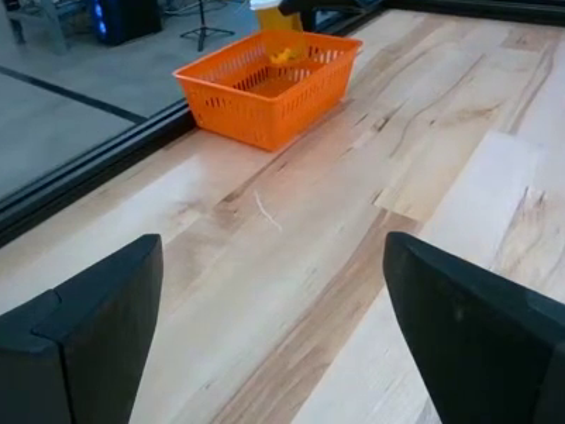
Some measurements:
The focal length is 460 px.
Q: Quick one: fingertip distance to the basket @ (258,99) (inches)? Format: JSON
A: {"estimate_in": 10.3}
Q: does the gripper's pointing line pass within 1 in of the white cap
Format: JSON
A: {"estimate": false}
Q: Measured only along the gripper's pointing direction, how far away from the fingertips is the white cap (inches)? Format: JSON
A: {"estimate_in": 13.7}
